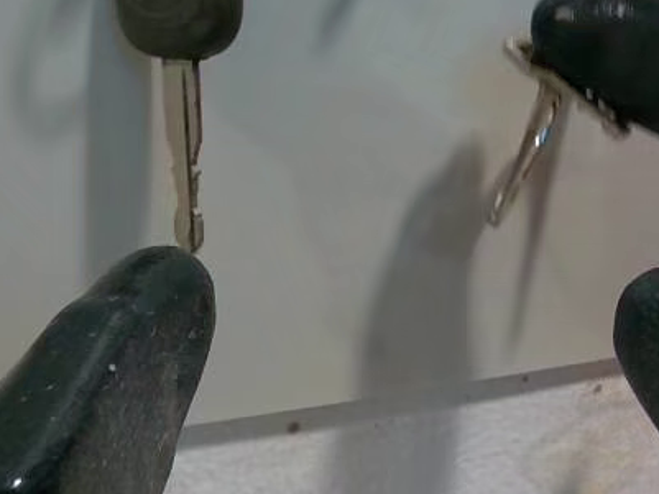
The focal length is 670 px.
further back: the point at (198, 76) or the point at (459, 191): the point at (459, 191)
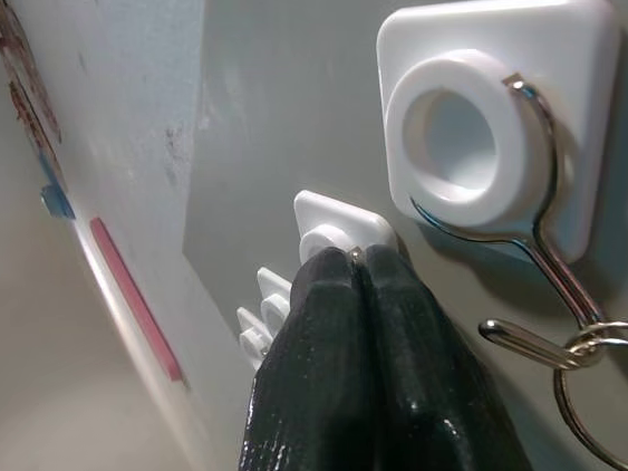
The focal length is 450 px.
further back: the point at (343, 60) or the point at (297, 209): the point at (297, 209)
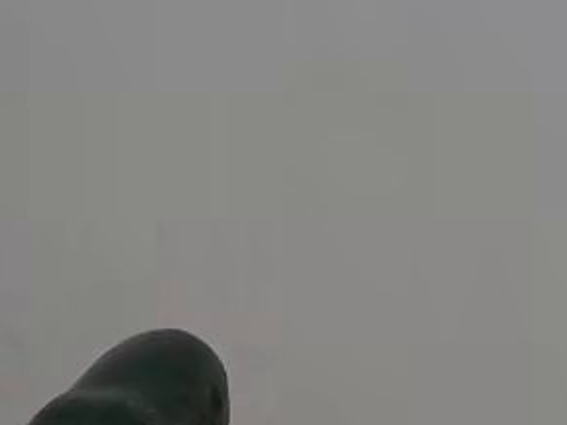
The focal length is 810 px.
further back: the point at (18, 313) or the point at (377, 48): the point at (18, 313)
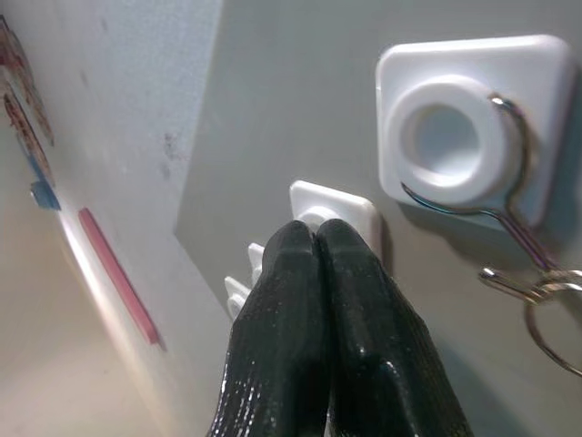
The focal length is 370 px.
further back: the point at (236, 117) or the point at (555, 116): the point at (236, 117)
